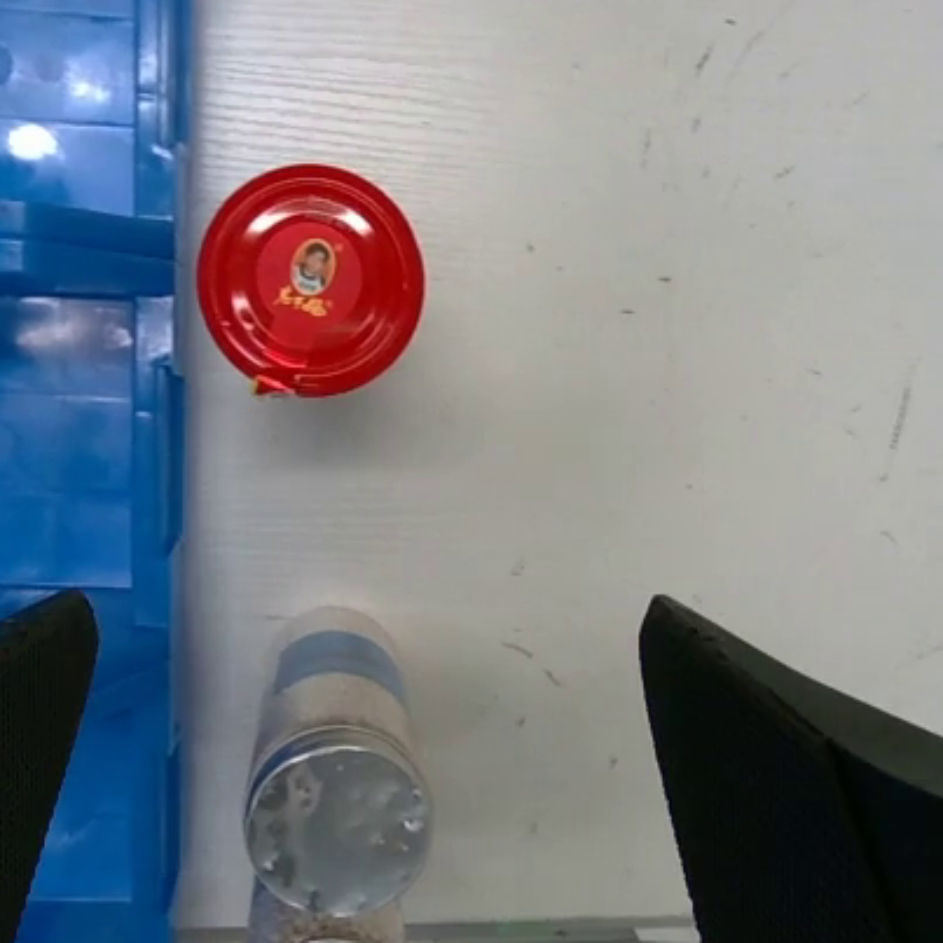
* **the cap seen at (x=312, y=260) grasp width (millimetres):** 64
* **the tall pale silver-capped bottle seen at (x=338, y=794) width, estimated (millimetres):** 50
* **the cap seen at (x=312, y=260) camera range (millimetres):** 259
